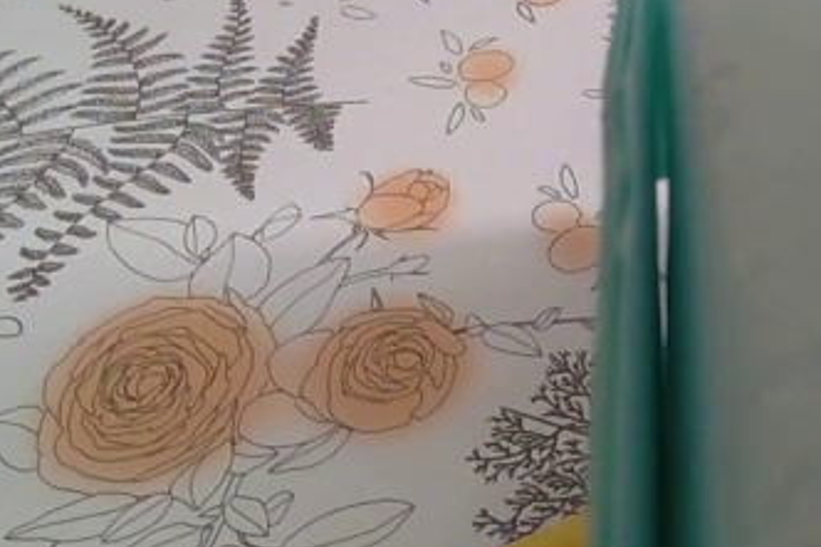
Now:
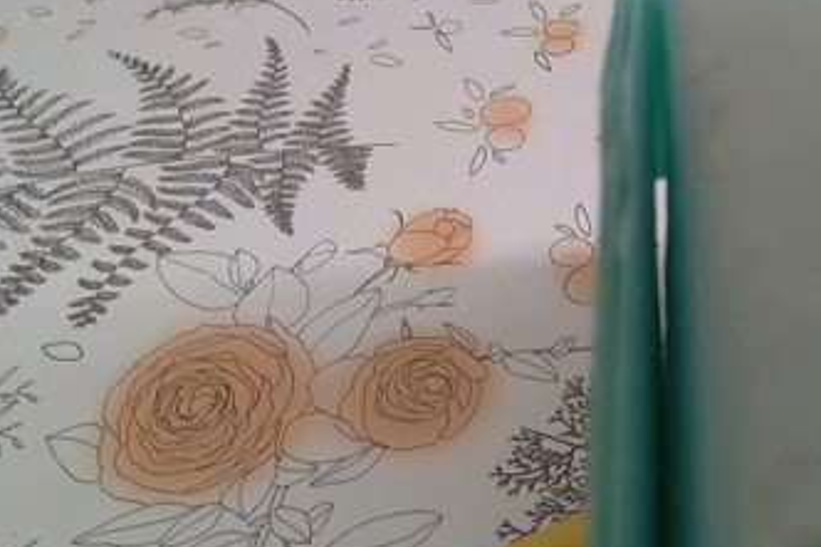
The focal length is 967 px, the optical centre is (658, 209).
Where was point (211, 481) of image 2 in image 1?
[160, 468]
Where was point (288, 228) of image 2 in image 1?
[249, 193]
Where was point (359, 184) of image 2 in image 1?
[327, 144]
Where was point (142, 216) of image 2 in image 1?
[91, 180]
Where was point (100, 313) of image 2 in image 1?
[42, 285]
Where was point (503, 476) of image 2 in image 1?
[480, 461]
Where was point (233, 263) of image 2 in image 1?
[189, 230]
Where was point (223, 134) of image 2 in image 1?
[181, 92]
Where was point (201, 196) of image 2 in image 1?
[156, 159]
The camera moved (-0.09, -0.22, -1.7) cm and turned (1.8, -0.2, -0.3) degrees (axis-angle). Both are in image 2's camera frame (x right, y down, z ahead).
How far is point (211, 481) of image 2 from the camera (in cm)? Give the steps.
Same point in image 1: (160, 468)
Lens distortion: small
Corrected for the turn = (160, 468) rotated by (-1.8, 0.2, 0.3) degrees = (158, 498)
Parallax in x = 158 − 211 = -53 px
Pixels from centre = 158 − 658 = -500 px
Depth = (focal length × move right − pixels from centre × move ahead) / parallax = (967 × (-0.09) − (-500) × (-1.7)) / (-53) = (-87.03 − 850) / (-53) = -937.03 / (-53) = 17.7 cm
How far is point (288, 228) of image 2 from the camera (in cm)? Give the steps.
Same point in image 1: (249, 193)
Lens distortion: small
Corrected for the turn = (249, 193) rotated by (-1.8, 0.2, 0.3) degrees = (253, 221)
Parallax in x = 253 − 288 = -35 px
Pixels from centre = 253 − 658 = -405 px
Depth = (focal length × move right − pixels from centre × move ahead) / parallax = (967 × (-0.09) − (-405) × (-1.7)) / (-35) = (-87.03 − 688.5) / (-35) = -775.53 / (-35) = 22.2 cm
